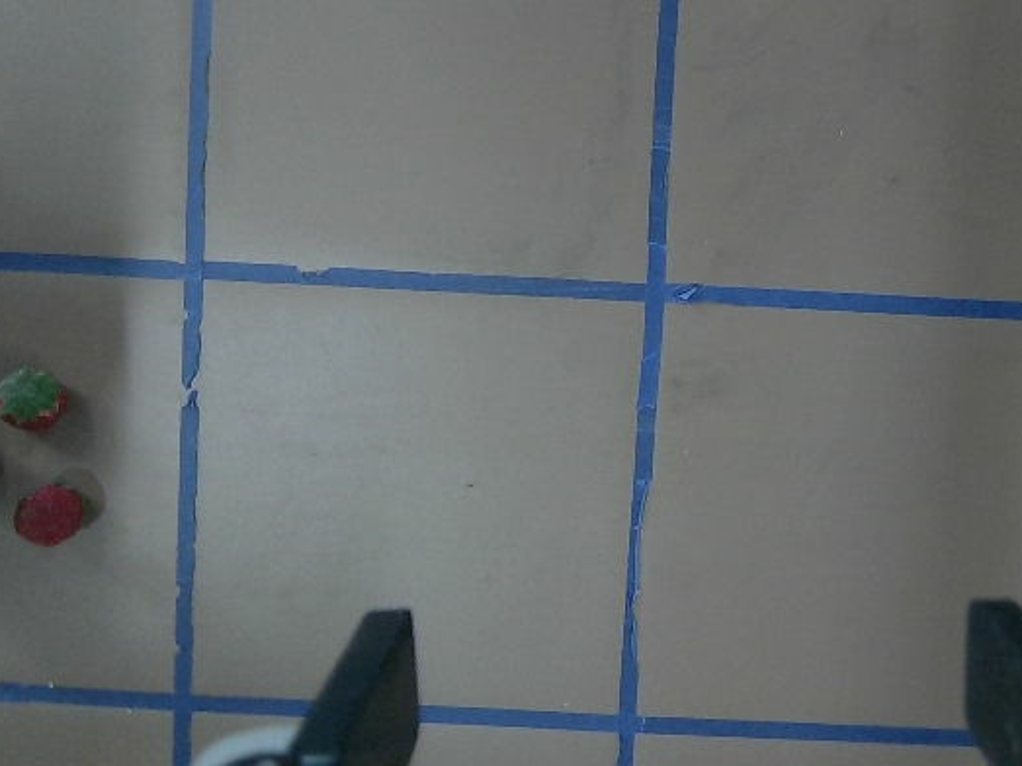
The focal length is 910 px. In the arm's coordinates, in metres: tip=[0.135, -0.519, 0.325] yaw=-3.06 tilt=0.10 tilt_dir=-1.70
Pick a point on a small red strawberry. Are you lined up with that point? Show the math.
Small red strawberry: pixel (30, 399)
Spot straight below the gripper: (634, 403)
Offset right in the image ≈ -0.305 m
Offset up in the image ≈ 0.014 m
Image right, in the arm's axes = (cos(yaw), sin(yaw)) = (cos(-3.06), sin(-3.06)) = (-0.997, -0.082)
Image up, in the arm's axes = (-sin(yaw), cos(yaw)) = (0.082, -0.997)
Move = offset right × image right + offset up × image up = -0.305 × (-0.997, -0.082) + 0.014 × (0.082, -0.997) = (0.305, 0.011) m
Target = tip + move = (0.135, -0.519) + (0.305, 0.011) = (0.440, -0.508) m
Distance to move = √(0.305² + 0.011²) = 0.305 m
Lined up (within 0.02 m)? 0.305 ≥ 0.02, so no
